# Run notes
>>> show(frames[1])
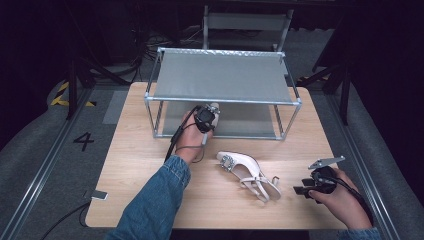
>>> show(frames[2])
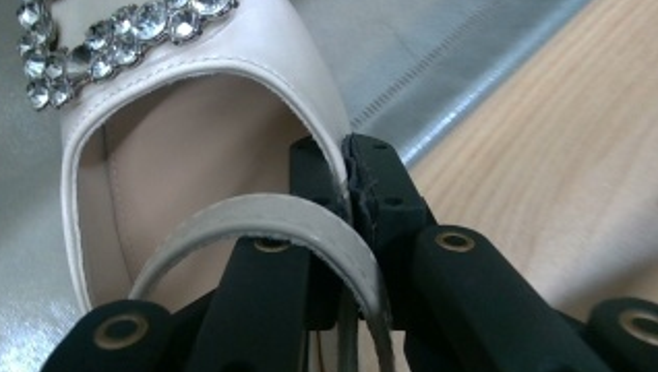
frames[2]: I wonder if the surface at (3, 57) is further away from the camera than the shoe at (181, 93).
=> Yes
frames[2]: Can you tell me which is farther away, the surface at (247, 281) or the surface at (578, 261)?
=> The surface at (578, 261)
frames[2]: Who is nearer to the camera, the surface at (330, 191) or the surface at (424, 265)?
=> The surface at (424, 265)
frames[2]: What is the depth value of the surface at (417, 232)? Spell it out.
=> Nine centimetres
